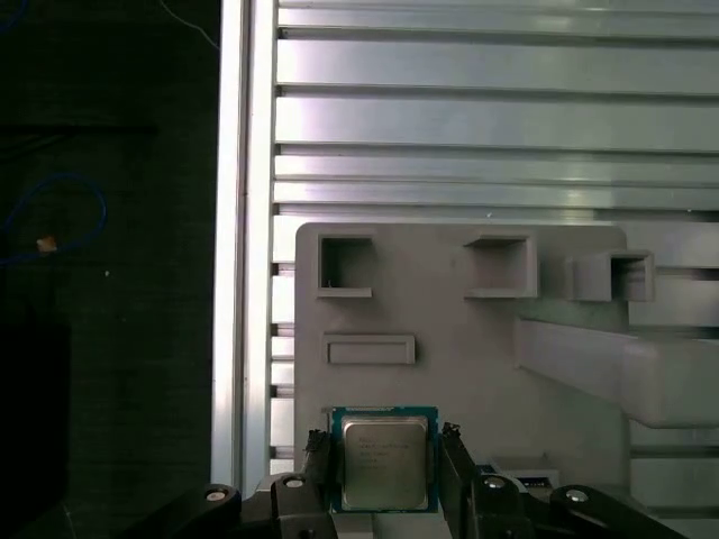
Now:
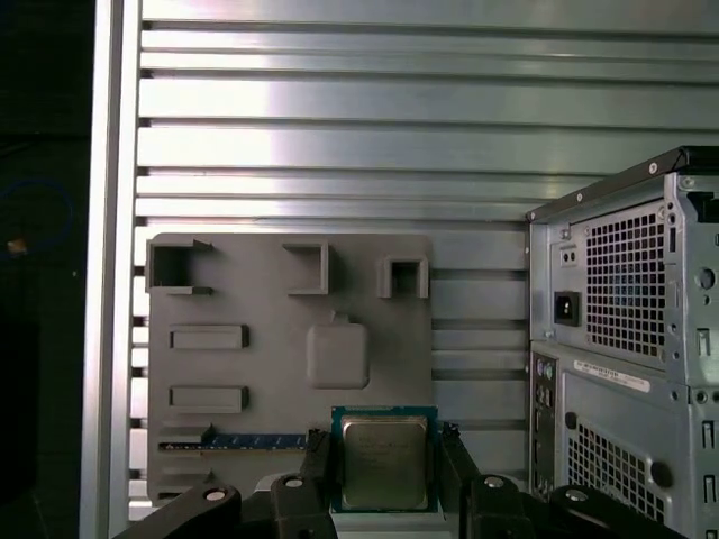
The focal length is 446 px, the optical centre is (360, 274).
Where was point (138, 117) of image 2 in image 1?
[275, 84]
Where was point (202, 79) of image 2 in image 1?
[350, 40]
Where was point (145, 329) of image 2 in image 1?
[288, 339]
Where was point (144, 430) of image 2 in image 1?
[288, 461]
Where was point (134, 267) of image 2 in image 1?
[272, 265]
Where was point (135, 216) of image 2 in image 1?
[272, 202]
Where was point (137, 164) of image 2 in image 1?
[275, 141]
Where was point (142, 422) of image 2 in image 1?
[278, 451]
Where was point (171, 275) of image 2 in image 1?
[325, 274]
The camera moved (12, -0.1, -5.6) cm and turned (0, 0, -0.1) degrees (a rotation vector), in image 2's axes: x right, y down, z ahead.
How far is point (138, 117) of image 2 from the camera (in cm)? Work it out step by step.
Same point in image 1: (275, 84)
Lens distortion: small
With the camera's turn undone = (275, 84) rotated by (0, 0, 0.1) degrees = (275, 84)
Disparity in x = 275 - 138 = 137 px
Pixels from centre = 275 - 360 = -85 px
Depth = (focal length * move right - pixels from centre * move ahead) / disparity = (446 * 12 - (-85) * (-5.6)) / 137 = (5352 - 476) / 137 = 4876 / 137 = 35.6 cm
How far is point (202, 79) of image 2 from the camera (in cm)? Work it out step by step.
Same point in image 1: (350, 40)
Lens distortion: small
With the camera's turn undone = (350, 40) rotated by (0, 0, 0.1) degrees = (350, 40)
Disparity in x = 350 - 202 = 148 px
Pixels from centre = 350 - 360 = -10 px
Depth = (focal length * move right - pixels from centre * move ahead) / disparity = (446 * 12 - (-10) * (-5.6)) / 148 = (5352 - 56) / 148 = 5296 / 148 = 35.8 cm
